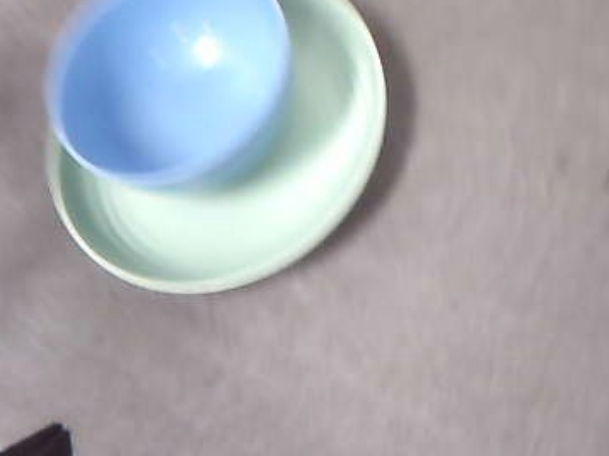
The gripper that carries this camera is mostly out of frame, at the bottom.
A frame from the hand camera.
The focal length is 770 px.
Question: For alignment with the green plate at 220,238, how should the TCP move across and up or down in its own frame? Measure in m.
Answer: Go 0.073 meters to the left and 0.069 meters down.

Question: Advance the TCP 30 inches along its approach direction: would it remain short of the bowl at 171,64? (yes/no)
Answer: no

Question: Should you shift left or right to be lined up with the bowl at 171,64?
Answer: Left, that's it.

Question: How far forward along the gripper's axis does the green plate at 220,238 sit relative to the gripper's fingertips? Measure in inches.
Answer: 11.7 inches or so.

